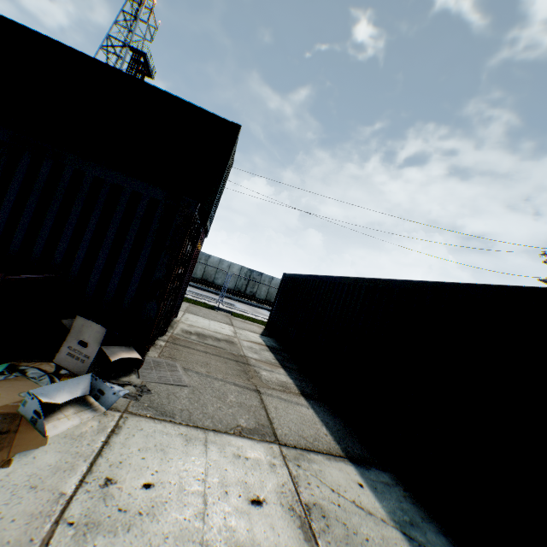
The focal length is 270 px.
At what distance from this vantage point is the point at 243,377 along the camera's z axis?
232 inches

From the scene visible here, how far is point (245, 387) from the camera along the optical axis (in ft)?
17.6

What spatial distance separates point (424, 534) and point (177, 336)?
6.16 metres

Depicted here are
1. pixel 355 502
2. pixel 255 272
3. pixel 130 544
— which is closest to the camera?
pixel 130 544

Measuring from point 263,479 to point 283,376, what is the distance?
156 inches

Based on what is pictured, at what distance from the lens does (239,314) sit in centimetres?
1548

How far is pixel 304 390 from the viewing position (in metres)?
6.41

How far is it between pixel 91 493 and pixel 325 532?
81.7 inches

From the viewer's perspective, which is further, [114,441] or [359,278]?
[359,278]

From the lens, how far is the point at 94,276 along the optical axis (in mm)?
4461

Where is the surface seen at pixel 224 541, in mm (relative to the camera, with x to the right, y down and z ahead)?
(-385, 2101, 2145)

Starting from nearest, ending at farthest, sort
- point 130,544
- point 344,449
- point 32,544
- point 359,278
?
point 32,544 → point 130,544 → point 344,449 → point 359,278

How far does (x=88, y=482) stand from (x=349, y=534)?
2.41m

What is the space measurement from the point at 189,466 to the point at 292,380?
429 centimetres

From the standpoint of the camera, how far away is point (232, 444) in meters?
3.43

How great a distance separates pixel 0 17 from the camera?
6324mm

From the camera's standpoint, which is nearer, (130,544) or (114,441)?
(130,544)

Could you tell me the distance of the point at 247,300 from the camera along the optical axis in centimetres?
2958

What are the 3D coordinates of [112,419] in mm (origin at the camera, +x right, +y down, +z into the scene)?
(-1847, 1670, 3135)

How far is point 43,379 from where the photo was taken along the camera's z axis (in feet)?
11.3

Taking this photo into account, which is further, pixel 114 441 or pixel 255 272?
pixel 255 272

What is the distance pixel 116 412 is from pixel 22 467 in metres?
1.10

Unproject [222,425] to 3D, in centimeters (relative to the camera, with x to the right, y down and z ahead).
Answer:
(-70, 209, 378)
